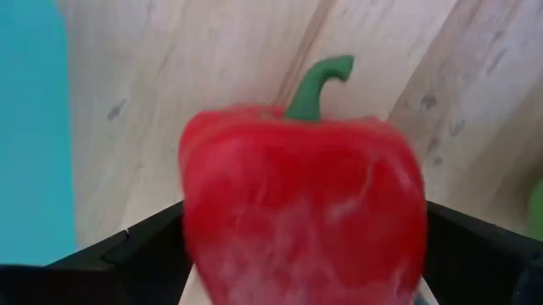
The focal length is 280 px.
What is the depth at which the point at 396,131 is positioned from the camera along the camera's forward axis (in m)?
0.118

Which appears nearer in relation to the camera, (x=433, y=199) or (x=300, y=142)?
(x=300, y=142)

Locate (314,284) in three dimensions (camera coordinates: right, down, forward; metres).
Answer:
(0.011, 0.035, 0.074)

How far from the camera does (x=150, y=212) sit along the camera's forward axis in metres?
0.140

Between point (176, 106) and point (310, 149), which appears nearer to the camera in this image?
point (310, 149)

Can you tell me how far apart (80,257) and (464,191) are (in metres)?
0.149

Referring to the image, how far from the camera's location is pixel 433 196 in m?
0.129

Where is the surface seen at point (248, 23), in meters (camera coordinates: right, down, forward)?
(-0.010, -0.052, 0.108)

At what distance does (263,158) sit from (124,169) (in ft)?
0.307

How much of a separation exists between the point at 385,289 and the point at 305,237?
29mm

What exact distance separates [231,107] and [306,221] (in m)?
0.067

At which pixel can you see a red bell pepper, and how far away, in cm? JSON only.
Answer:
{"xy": [305, 195], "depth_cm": 7.0}

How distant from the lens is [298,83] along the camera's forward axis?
115mm

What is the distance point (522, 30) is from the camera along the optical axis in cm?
10.4

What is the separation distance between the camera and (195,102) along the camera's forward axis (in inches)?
4.70

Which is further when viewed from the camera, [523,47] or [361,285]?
[523,47]

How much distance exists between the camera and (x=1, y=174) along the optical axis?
0.435 ft

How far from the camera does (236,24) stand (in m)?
0.108
